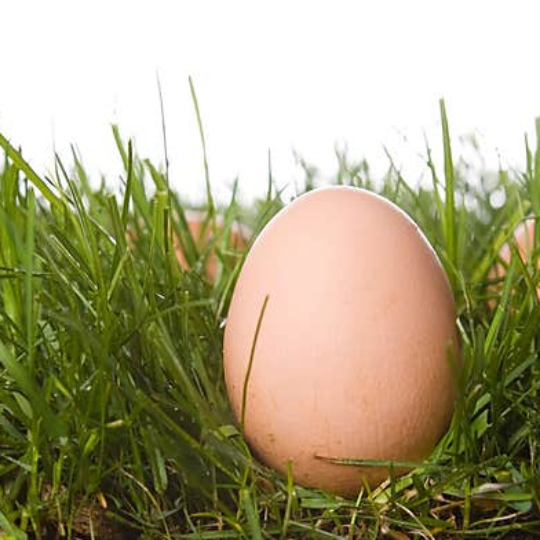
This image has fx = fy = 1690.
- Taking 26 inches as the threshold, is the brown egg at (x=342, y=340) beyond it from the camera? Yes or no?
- no
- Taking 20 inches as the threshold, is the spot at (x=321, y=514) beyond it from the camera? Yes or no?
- no
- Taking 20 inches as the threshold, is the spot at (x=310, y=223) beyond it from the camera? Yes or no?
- no
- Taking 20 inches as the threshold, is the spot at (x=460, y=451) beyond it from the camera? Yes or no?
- no
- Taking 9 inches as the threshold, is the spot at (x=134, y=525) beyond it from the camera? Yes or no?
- yes
